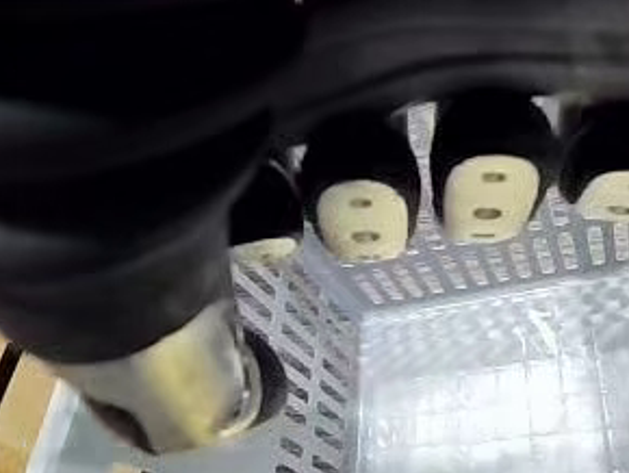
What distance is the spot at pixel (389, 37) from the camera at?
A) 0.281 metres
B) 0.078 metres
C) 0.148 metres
B
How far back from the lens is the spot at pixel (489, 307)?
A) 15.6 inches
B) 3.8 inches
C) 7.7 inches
A
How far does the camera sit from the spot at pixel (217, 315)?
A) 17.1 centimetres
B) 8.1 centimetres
B
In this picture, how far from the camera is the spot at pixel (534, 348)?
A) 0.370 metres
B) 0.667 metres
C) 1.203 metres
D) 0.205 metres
A
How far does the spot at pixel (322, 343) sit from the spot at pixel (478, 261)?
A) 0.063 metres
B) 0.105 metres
B
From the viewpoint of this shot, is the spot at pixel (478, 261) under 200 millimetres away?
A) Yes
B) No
B
